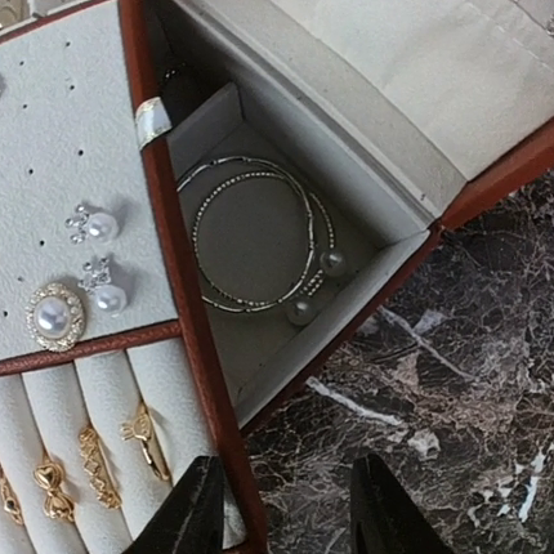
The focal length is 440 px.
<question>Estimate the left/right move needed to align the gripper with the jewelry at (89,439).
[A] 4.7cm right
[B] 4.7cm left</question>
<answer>B</answer>
